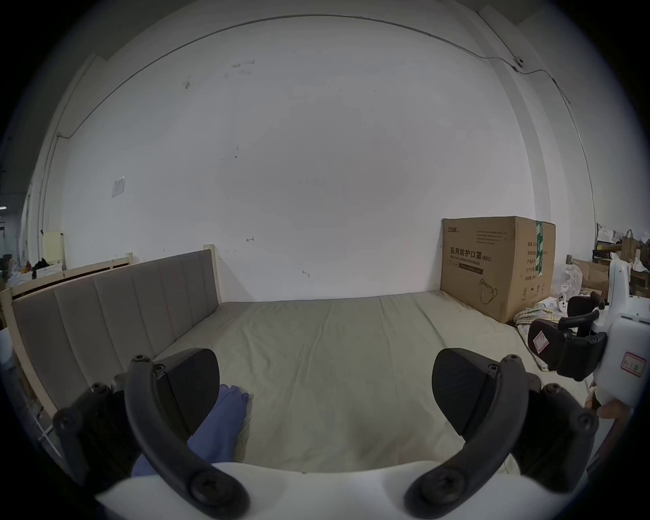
depth from camera for the spot at pixel (x=420, y=249)
In cm, please. Use a full sentence. Answer: The z-distance from the camera to the spot at pixel (x=420, y=249) is 116.0 cm.
Based on this photo, what's the distance between the spot at pixel (x=420, y=249) and the spot at pixel (x=173, y=187), in cm? Use a full sentence. Answer: The estimated distance from the spot at pixel (x=173, y=187) to the spot at pixel (x=420, y=249) is 174.9 cm.
Tell me how far into the scene the spot at pixel (x=400, y=149) sits, measured from the camera. In cm, please. Use a full sentence. Answer: From the viewpoint of this photo, the spot at pixel (x=400, y=149) is 105.2 cm away.
How far is the spot at pixel (x=428, y=117) from where the picture was taken, in cm? Use a full sentence. Answer: The estimated depth of the spot at pixel (x=428, y=117) from the camera is 100.3 cm.
At what distance from the camera does the spot at pixel (x=173, y=187) appear, in cm? Use a full sentence. Answer: The camera depth at the spot at pixel (x=173, y=187) is 101.6 cm.
What's the depth of the spot at pixel (x=317, y=258) in this frame, in cm? Use a full sentence. Answer: From the viewpoint of this photo, the spot at pixel (x=317, y=258) is 113.8 cm away.
how far the spot at pixel (x=428, y=117) from the spot at pixel (x=441, y=245)
In cm, please. Reply in plain English. Answer: Straight-line distance, the spot at pixel (x=428, y=117) to the spot at pixel (x=441, y=245): 94.5 cm.
